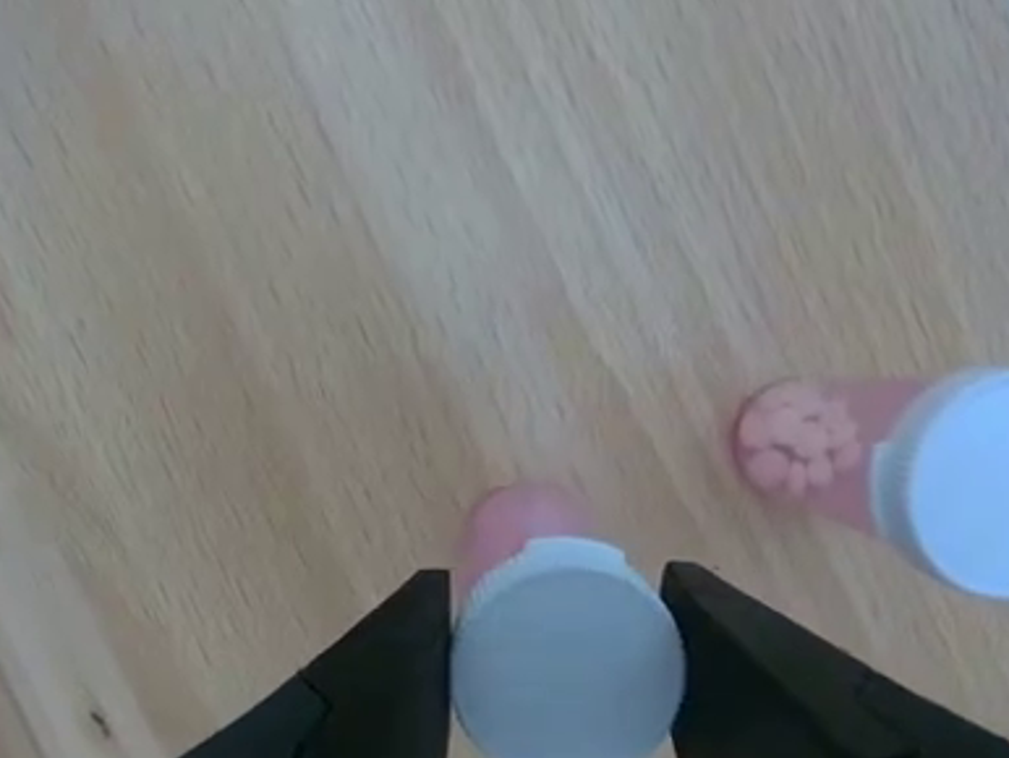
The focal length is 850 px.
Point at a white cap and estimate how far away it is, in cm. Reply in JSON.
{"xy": [999, 469], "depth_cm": 9.5}
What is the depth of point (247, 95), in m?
0.143
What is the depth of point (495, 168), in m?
0.147
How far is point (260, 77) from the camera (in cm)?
14.3
